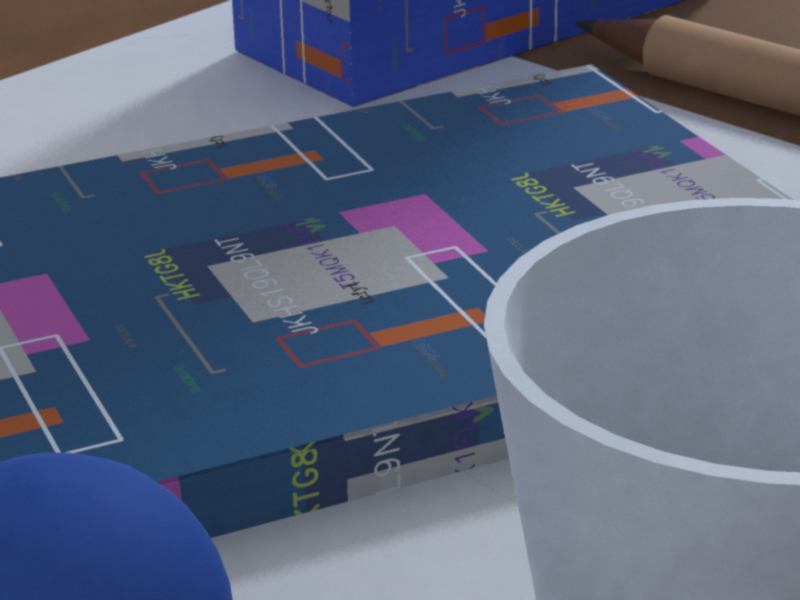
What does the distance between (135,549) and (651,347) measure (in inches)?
3.78

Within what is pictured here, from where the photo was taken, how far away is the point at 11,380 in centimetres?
41.2

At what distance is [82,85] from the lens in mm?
598

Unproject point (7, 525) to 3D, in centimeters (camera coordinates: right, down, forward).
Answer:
(-5.8, 3.4, 29.6)

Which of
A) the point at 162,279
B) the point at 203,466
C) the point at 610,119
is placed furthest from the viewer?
the point at 610,119

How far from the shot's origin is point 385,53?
1.896 ft

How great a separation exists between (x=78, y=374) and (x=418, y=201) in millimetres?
108

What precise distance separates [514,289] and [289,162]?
207 mm

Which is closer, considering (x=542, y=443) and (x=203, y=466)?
(x=542, y=443)

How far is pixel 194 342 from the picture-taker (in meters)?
0.42

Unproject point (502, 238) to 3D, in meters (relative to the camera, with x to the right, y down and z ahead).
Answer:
(0.024, -0.014, 0.467)

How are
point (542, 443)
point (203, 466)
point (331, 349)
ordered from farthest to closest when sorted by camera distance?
point (331, 349)
point (203, 466)
point (542, 443)

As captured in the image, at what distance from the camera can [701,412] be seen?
1.128 ft

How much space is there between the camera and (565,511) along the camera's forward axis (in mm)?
283

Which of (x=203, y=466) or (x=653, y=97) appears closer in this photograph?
(x=203, y=466)

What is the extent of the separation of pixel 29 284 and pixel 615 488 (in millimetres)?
214

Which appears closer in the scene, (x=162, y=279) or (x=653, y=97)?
(x=162, y=279)

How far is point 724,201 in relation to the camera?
334 mm

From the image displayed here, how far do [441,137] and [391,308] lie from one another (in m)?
0.10

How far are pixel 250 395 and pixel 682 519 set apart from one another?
154 millimetres

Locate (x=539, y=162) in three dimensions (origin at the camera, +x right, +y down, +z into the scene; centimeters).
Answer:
(3.5, -3.5, 50.4)

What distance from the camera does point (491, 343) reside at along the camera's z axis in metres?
0.29

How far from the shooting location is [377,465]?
0.40m
